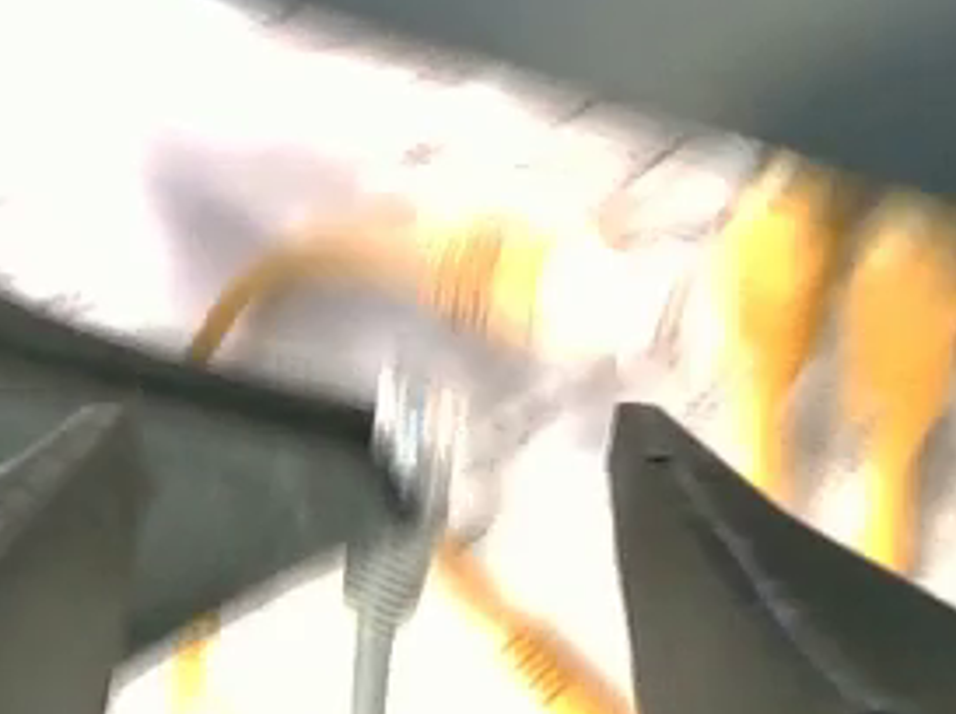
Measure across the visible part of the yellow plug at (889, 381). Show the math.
Physical span ≈ 1.4 cm
Endpoints: (840, 370), (946, 395)
Span in pixels = √((946 − 840)² + (395 − 370)²) = 109 px
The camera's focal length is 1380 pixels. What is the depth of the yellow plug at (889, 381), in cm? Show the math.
Depth = focal length × physical span ÷ span in pixels = 1380 × 1.4 ÷ 109 = 17.7 cm
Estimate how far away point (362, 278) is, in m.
0.27
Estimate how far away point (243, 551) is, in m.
0.20
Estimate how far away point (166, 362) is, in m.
0.20
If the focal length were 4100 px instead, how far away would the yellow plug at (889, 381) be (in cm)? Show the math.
Depth = focal length × physical span ÷ span in pixels = 4100 × 1.4 ÷ 109 = 52.7 cm
